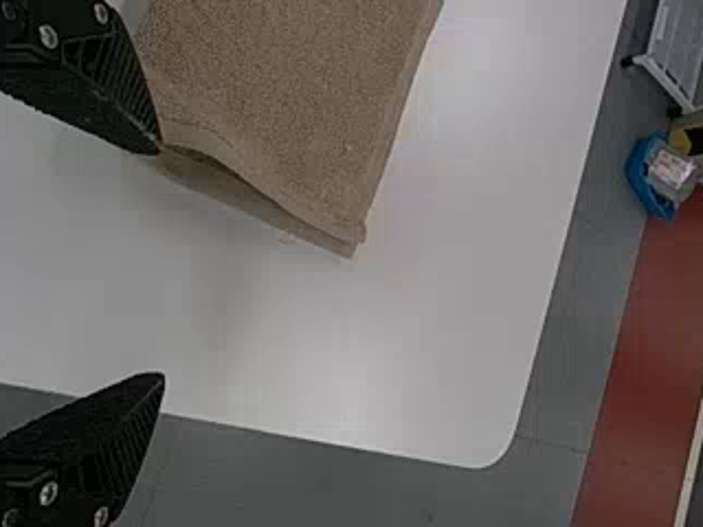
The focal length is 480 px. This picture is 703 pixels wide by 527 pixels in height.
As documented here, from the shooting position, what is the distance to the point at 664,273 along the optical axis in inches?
82.91

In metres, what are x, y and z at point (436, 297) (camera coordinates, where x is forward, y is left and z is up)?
(0.362, -0.064, -0.026)

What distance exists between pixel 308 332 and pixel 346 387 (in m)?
0.050

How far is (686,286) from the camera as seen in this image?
7.268 feet

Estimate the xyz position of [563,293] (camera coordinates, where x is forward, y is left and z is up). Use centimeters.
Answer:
(172.1, -76.3, -10.6)

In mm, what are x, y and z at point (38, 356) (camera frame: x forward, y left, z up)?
(236, 157, -47)

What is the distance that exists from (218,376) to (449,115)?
24.7 centimetres

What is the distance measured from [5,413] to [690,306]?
8.661ft

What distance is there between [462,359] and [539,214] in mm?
145

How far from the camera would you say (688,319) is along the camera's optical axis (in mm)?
2249

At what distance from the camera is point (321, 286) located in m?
0.314

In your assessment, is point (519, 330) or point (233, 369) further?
point (519, 330)

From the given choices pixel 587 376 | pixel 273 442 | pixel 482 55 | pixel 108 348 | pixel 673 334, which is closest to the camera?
pixel 108 348

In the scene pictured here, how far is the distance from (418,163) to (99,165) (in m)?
0.207

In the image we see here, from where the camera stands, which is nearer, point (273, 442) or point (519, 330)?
point (519, 330)

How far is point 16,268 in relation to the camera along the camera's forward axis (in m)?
0.229

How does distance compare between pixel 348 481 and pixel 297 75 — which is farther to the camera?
pixel 348 481

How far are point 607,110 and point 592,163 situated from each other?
0.226 meters

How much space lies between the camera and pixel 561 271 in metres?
1.710

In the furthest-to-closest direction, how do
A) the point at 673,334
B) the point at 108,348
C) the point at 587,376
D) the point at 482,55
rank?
1. the point at 673,334
2. the point at 587,376
3. the point at 482,55
4. the point at 108,348

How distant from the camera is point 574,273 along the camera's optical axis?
5.753 feet

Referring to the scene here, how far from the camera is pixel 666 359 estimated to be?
7.061ft

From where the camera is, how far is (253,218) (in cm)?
28.9
